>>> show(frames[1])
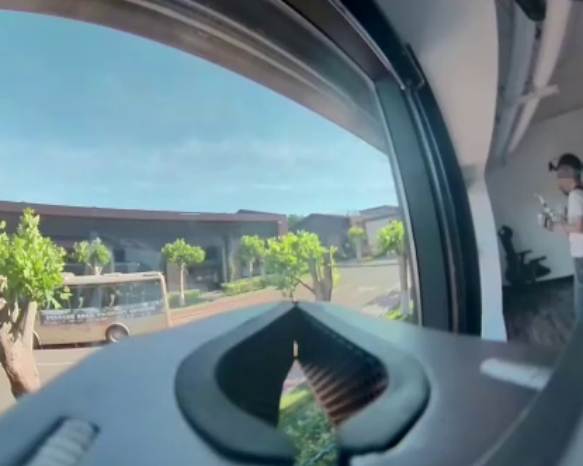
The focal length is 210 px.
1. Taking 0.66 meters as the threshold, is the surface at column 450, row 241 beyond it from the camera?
No.
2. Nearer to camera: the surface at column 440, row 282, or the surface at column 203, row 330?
The surface at column 203, row 330 is nearer the lens.
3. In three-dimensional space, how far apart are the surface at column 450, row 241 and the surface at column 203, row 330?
Straight line: 0.477 meters.
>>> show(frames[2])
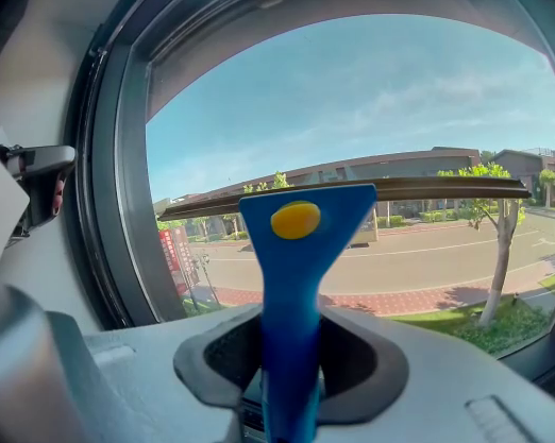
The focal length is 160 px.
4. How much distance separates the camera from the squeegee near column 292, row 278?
It's roughly 0.094 meters from the lens.
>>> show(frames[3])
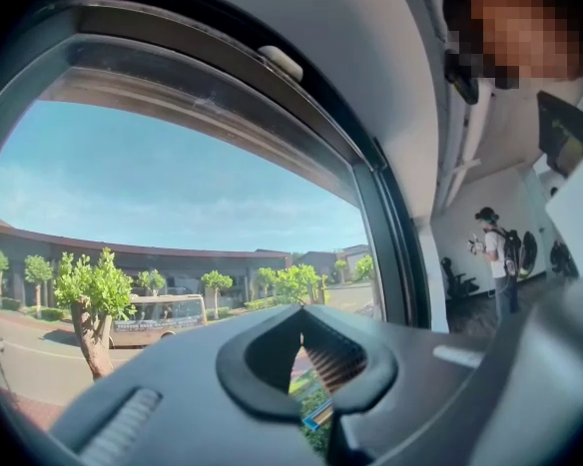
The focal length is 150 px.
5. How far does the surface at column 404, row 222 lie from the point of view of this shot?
That's 0.400 meters.
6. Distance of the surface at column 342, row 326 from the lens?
The surface at column 342, row 326 sits about 0.071 meters away.
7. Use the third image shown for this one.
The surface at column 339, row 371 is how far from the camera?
The depth is 0.066 meters.
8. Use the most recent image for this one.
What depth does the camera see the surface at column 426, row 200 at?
That's 0.862 meters.
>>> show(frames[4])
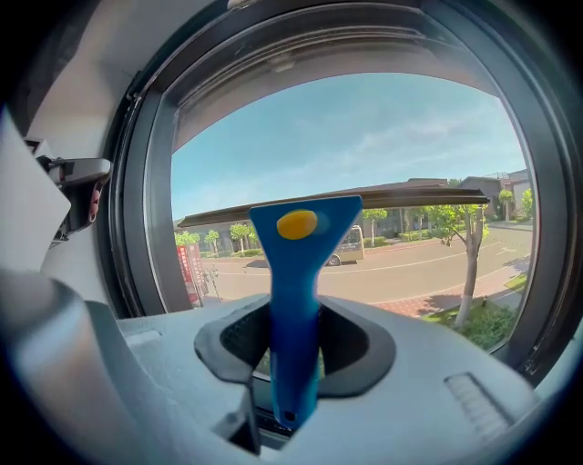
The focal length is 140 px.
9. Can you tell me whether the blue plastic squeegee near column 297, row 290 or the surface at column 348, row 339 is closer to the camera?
The surface at column 348, row 339 sits closer.
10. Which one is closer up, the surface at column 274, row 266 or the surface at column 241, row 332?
The surface at column 241, row 332.
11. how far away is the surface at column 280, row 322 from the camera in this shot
0.080 meters or so.
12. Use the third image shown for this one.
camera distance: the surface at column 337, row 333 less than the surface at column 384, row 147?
Yes.
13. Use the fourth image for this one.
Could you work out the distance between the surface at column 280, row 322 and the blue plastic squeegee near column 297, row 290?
roughly 0.024 meters
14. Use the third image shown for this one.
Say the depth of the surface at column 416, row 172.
Roughly 0.577 meters from the viewpoint.
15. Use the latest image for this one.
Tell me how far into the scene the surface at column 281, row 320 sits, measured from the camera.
Close to 0.081 meters.
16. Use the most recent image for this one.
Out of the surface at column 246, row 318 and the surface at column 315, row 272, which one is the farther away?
Farther: the surface at column 315, row 272
